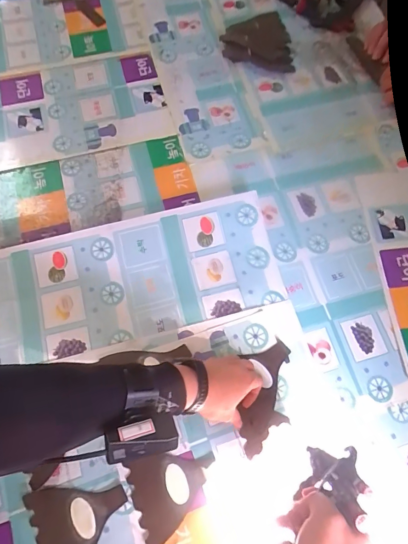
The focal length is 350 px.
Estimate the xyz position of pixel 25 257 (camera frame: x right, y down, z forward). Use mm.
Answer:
(-312, -25, 610)

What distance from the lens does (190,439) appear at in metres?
0.506

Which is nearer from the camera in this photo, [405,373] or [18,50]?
[405,373]

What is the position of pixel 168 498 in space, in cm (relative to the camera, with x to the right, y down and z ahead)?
(-4.9, 31.3, 48.2)

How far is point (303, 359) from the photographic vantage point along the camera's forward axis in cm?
55.0

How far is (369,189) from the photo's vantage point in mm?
660

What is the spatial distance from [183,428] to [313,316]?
270mm

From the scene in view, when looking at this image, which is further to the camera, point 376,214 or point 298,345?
point 376,214

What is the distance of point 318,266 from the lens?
0.617 metres

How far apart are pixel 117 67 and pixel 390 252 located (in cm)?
70.2

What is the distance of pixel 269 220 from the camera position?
63.7 cm

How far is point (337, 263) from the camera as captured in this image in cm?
61.7

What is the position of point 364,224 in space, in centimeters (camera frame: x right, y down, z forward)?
(29.3, -8.6, 63.9)

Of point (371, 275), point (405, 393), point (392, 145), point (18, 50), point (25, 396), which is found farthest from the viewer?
point (18, 50)

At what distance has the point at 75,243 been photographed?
2.019ft

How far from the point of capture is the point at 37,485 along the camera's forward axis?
0.482 m

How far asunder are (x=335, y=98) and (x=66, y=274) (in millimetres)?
633

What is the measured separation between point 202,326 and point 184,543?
29.4cm

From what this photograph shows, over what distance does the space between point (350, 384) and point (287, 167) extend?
40.4 centimetres

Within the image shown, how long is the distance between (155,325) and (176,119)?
1.421 ft

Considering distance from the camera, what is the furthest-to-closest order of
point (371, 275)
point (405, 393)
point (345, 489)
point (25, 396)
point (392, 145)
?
point (392, 145), point (371, 275), point (405, 393), point (345, 489), point (25, 396)

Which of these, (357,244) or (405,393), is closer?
(405,393)

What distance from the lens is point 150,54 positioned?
77.4cm
